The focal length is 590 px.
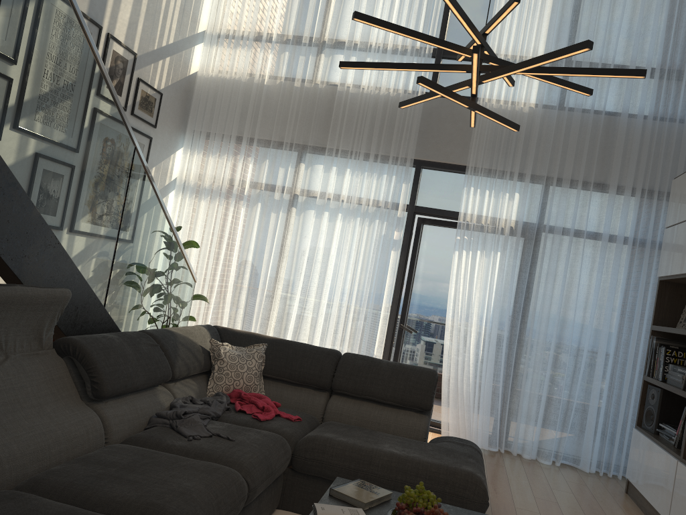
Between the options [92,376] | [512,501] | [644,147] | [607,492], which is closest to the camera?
[92,376]

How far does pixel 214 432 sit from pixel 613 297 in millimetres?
3688

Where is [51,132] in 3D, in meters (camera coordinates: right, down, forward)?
(-1.29, -0.55, 2.63)

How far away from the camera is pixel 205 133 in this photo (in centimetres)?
589

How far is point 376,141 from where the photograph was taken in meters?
5.56

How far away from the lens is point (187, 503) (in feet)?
6.54

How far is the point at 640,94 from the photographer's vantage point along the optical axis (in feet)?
16.7

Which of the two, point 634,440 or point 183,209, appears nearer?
point 634,440

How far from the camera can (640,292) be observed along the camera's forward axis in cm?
498

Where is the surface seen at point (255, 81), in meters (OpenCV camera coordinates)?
(-0.85, -1.72, 5.80)

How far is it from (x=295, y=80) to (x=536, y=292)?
2.99 m

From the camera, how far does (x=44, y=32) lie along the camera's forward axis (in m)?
2.49

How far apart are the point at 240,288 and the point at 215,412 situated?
278 cm

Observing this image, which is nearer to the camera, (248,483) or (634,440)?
(248,483)

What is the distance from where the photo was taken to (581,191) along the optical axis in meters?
5.27

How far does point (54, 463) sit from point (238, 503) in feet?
2.32

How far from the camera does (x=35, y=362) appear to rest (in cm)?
247

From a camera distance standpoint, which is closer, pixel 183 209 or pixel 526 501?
pixel 526 501

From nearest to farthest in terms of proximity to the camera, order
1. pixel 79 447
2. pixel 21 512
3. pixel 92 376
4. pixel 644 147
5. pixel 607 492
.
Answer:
pixel 21 512 → pixel 79 447 → pixel 92 376 → pixel 607 492 → pixel 644 147

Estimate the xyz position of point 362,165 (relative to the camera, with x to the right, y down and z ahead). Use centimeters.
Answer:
(19, -86, 559)

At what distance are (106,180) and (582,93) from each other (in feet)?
7.60

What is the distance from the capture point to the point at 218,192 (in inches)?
230

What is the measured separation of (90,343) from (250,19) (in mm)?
4212
